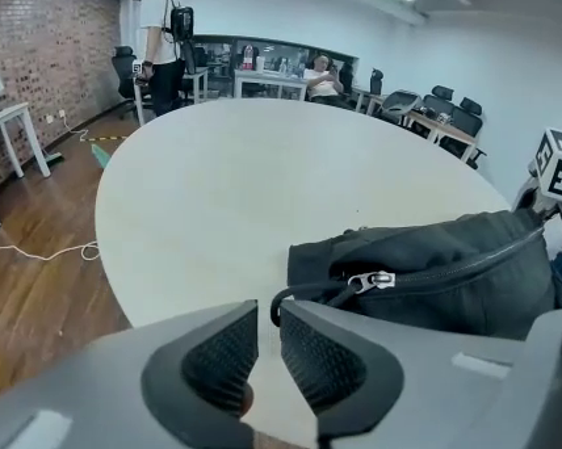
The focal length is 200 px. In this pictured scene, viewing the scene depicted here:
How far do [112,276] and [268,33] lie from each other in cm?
466.0

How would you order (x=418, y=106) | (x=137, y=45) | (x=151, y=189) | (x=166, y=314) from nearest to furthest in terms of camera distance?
(x=166, y=314) < (x=151, y=189) < (x=418, y=106) < (x=137, y=45)

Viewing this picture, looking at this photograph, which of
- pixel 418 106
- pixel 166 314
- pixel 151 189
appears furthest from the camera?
pixel 418 106

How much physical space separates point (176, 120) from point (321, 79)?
2509 millimetres

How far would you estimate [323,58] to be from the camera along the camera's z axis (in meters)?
2.130

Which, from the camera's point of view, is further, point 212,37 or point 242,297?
point 212,37

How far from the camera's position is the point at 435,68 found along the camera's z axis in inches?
93.44

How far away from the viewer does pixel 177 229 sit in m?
0.188

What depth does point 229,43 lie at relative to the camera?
2.936 meters

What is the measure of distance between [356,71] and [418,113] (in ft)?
9.469

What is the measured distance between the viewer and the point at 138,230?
0.569 ft

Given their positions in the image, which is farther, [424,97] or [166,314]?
[424,97]

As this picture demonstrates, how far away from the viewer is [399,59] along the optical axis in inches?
118.19

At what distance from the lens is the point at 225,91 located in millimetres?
3594

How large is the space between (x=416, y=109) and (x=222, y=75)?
3723 mm

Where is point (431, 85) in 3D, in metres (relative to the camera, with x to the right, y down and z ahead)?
(2.710, -2.373, 2.556)

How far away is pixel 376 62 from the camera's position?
3308 mm

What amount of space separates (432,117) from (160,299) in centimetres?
251.3

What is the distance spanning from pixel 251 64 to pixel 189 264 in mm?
2399

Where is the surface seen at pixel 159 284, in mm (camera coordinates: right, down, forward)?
(-99, 51, 145)

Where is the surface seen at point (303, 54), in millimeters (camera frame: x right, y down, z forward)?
(522, -3484, 3243)

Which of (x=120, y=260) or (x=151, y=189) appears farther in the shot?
(x=151, y=189)

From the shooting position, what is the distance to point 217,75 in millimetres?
3373
